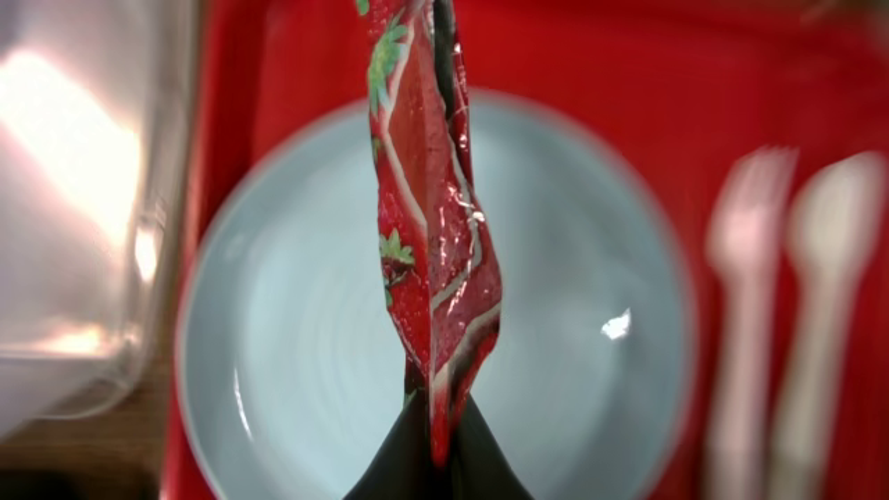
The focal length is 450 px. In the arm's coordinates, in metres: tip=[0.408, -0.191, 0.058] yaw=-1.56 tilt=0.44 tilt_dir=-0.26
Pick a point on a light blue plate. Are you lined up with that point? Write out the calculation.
Light blue plate: at (292, 354)
Spot straight below the gripper: (421, 342)
Error right in the picture ~ -0.043 m
Error up in the picture ~ -0.004 m
Picture right, in the arm's axes = (cos(yaw), sin(yaw)) = (cos(-1.56), sin(-1.56)) = (0.011, -1.000)
Picture up, in the arm's axes = (-sin(yaw), cos(yaw)) = (1.000, 0.011)
Move = error right * picture right + error up * picture up = -0.043 * (0.011, -1.000) + (-0.004) * (1.000, 0.011) = (-0.004, 0.043) m
New position = tip + move = (0.408, -0.191) + (-0.004, 0.043) = (0.404, -0.148) m
Length of the move = sqrt((-0.004)**2 + 0.043**2) = 0.043 m
Lined up (within 0.02 m)? 0.043 >= 0.02, so no
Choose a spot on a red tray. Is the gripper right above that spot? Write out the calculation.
Red tray: at (696, 82)
Spot straight below the gripper: (421, 342)
Error right in the picture ~ 0.102 m
Error up in the picture ~ 0.095 m
Picture right, in the arm's axes = (cos(yaw), sin(yaw)) = (cos(-1.56), sin(-1.56)) = (0.011, -1.000)
Picture up, in the arm's axes = (-sin(yaw), cos(yaw)) = (1.000, 0.011)
Move = error right * picture right + error up * picture up = 0.102 * (0.011, -1.000) + 0.095 * (1.000, 0.011) = (0.096, -0.101) m
New position = tip + move = (0.408, -0.191) + (0.096, -0.101) = (0.504, -0.292) m
Length of the move = sqrt(0.096**2 + (-0.101)**2) = 0.139 m
Lined up (within 0.02 m)? 0.139 >= 0.02, so no
